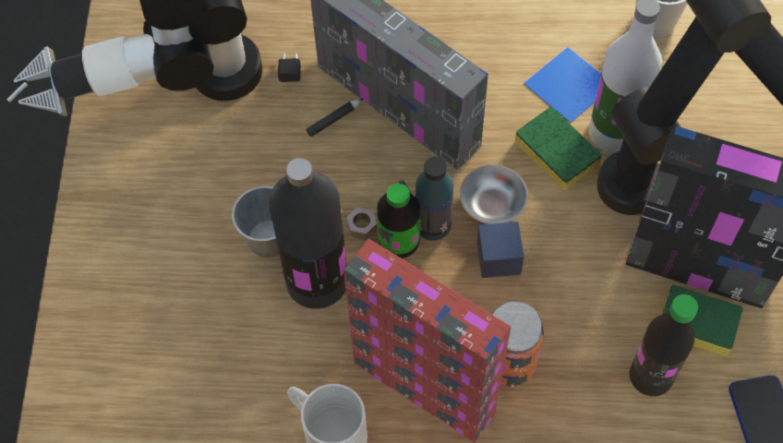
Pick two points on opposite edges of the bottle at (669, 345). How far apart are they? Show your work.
Real size ≈ 5.8 cm
Endpoints: (645, 334), (688, 355)
Apparent size = √((688 − 645)² + (355 − 334)²) = 48 px
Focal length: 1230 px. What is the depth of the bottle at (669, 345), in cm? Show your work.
Distance from the camera = focal length × real size ÷ apparent size = 1230 × 5.8 ÷ 48 = 148.6 cm
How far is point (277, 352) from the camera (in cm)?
168.7
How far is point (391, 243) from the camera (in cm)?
171.0
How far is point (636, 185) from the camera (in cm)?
173.6
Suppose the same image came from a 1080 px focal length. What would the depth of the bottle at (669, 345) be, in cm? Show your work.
Distance from the camera = focal length × real size ÷ apparent size = 1080 × 5.8 ÷ 48 = 130.5 cm
